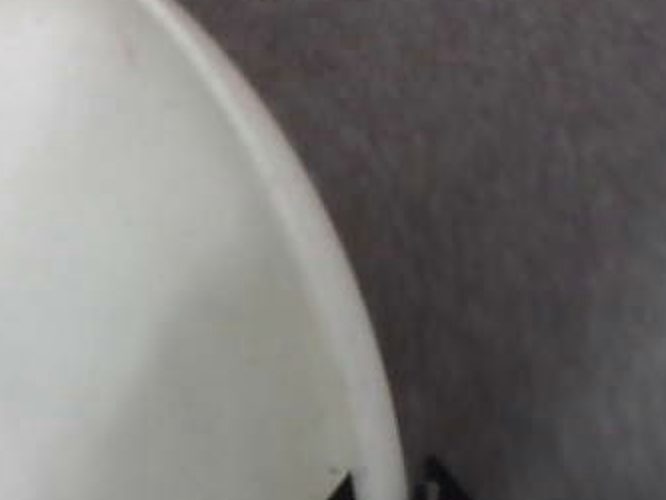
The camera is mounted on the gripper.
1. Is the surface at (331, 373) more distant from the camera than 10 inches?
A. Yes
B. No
B. No
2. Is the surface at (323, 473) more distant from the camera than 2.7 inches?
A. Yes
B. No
A. Yes
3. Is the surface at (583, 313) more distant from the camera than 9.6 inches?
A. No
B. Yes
A. No
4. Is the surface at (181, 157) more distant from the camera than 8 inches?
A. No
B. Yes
A. No
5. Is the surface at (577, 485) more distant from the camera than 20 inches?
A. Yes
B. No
B. No
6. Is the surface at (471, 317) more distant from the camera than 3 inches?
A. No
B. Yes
B. Yes
